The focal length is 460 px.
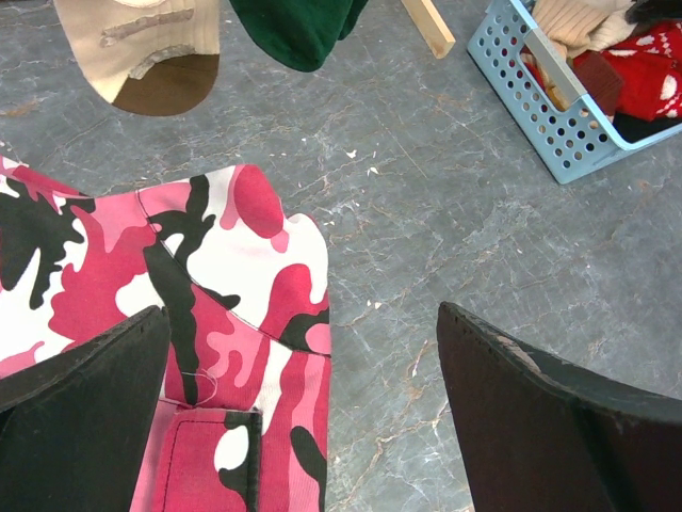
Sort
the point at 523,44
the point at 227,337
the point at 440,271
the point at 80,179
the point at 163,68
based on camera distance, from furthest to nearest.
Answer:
the point at 523,44 → the point at 440,271 → the point at 80,179 → the point at 227,337 → the point at 163,68

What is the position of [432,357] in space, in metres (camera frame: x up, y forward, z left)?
(-0.083, 0.380, -0.073)

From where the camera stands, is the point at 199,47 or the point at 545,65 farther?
the point at 545,65

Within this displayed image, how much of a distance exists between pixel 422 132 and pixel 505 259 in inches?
5.82

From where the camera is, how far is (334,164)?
41.7 centimetres

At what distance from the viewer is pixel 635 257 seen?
1.638ft

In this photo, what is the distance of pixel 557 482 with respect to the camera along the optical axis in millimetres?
81

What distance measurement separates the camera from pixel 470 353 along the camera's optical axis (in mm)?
121

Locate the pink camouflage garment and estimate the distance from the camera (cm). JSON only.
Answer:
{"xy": [62, 257], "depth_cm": 27.3}

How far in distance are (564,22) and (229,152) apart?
361 mm

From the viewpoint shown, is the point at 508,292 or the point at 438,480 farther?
the point at 508,292

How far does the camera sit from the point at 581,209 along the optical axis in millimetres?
500

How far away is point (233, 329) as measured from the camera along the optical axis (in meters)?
0.30

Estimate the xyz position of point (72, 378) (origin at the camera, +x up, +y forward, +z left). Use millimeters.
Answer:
(-23, 84, 52)

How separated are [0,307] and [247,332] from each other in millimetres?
145

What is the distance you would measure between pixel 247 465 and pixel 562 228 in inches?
14.92

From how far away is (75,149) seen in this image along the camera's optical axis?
0.34 m

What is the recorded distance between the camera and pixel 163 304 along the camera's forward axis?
0.28 m
